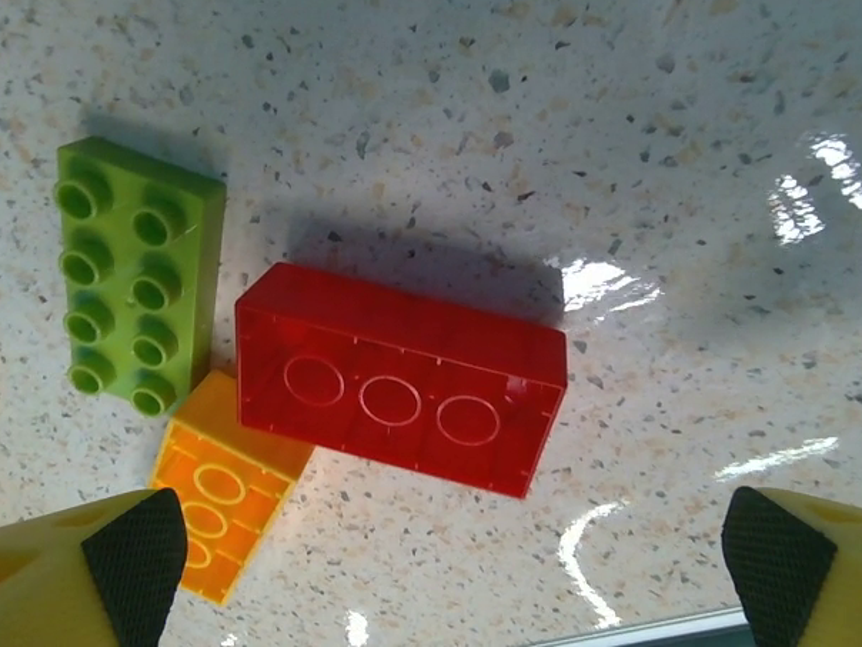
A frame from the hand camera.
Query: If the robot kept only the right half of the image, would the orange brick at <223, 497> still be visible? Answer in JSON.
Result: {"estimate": "no"}
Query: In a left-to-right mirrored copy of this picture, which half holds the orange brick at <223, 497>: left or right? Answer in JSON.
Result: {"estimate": "right"}
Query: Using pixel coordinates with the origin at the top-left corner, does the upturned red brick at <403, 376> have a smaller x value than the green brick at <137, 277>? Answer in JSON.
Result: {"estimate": "no"}
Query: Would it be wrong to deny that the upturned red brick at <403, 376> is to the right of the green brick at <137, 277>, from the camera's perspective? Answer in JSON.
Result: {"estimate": "yes"}
